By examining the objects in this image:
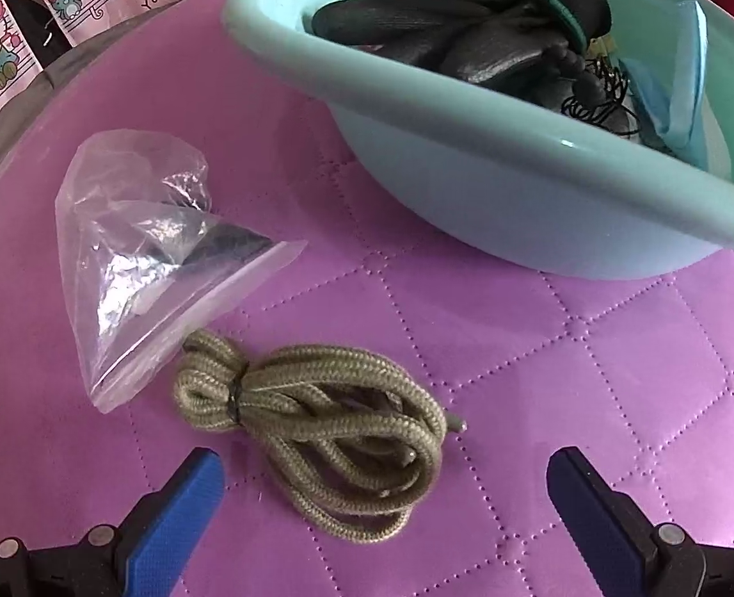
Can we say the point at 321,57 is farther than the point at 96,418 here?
No

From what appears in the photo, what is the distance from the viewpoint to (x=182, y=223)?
150 mm

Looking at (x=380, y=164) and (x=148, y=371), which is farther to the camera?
(x=380, y=164)

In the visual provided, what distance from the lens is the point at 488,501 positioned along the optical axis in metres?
0.113

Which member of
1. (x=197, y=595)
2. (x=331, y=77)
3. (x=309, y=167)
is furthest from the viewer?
(x=309, y=167)

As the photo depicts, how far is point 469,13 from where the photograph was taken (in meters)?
0.129

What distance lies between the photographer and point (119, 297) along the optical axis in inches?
4.51

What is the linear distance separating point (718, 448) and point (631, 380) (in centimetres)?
5.3

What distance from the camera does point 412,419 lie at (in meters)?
0.099

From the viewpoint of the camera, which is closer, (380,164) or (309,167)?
(380,164)

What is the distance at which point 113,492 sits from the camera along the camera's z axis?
12.5cm

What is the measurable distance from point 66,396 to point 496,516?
0.195 m

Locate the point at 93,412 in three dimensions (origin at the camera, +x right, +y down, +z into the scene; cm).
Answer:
(-12.5, 4.7, 14.1)

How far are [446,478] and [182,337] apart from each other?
0.099m

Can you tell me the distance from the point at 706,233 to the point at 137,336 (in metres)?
0.151

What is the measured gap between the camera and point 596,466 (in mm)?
111

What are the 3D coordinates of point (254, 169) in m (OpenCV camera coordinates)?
(-0.057, -0.066, 0.187)

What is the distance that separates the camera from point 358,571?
10.8 centimetres

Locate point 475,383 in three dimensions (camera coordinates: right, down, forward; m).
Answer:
(0.038, 0.029, 0.132)

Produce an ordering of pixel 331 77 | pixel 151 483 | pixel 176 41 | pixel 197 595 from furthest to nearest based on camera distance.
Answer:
pixel 176 41, pixel 151 483, pixel 197 595, pixel 331 77

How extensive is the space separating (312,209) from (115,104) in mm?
227

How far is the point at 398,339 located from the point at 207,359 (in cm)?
6.8

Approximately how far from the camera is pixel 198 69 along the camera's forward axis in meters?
0.243
